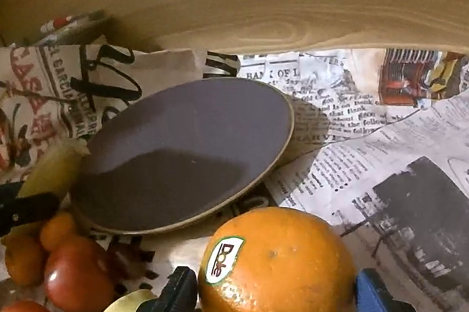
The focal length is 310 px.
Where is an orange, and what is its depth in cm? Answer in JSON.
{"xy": [277, 276], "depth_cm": 10.3}
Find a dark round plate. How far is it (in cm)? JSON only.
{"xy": [183, 152], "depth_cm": 23.8}
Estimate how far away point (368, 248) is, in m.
0.163
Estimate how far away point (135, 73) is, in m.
0.298
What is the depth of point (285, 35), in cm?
30.5
